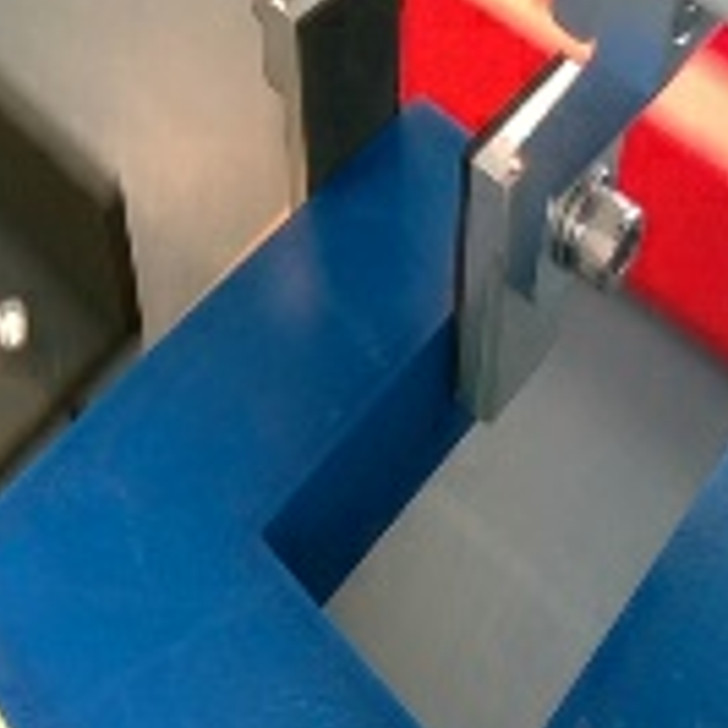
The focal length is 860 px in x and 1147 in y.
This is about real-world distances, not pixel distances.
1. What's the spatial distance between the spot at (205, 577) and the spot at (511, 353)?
2.2 in
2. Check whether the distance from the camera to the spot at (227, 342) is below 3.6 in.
No
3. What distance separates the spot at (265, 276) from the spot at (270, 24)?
1.2 in
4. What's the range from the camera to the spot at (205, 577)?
4.7 in
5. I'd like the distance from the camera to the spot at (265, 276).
5.8 in
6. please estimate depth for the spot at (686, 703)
4.2 in
